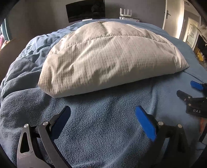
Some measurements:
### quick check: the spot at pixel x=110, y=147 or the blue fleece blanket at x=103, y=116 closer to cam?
the spot at pixel x=110, y=147

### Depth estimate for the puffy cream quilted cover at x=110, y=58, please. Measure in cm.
roughly 14 cm

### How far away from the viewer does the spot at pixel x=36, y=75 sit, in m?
roughly 0.19 m

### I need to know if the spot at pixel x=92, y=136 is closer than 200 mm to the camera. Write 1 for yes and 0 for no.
1

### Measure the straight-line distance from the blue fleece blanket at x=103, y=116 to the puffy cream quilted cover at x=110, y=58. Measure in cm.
roughly 11 cm

